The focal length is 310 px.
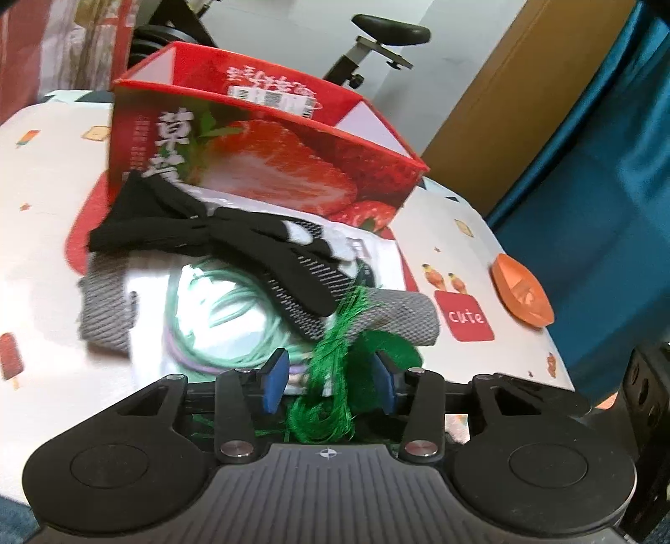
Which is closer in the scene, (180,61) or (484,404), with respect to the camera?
(484,404)

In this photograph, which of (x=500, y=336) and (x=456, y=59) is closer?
(x=500, y=336)

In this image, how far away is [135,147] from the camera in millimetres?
209

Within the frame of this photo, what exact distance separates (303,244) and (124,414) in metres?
0.18

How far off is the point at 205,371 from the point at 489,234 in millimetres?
666

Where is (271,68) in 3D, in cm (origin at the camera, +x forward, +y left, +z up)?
(36.4, 8.1, 30.5)

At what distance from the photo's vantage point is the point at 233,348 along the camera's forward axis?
0.19 meters

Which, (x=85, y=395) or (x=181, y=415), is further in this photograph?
(x=85, y=395)

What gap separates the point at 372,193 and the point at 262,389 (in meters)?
0.26

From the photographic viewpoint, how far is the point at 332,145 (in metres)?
0.26

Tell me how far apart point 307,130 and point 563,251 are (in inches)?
22.48

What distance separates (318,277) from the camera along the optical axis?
218 millimetres

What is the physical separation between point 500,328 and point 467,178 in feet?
1.88

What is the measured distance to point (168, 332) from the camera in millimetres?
173

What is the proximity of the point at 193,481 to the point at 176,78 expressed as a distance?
0.47m

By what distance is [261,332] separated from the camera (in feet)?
0.67

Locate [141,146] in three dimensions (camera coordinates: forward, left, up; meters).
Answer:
(0.211, 0.157, 0.114)

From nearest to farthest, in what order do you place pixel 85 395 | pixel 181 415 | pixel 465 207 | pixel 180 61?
pixel 181 415 → pixel 85 395 → pixel 180 61 → pixel 465 207

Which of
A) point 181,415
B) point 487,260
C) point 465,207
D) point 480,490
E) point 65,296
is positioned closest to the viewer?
point 480,490

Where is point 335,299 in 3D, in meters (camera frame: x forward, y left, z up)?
(0.223, -0.005, -0.013)

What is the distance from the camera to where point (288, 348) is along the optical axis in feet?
0.68

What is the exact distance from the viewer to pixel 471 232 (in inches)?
23.48

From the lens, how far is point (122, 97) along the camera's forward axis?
17.1cm
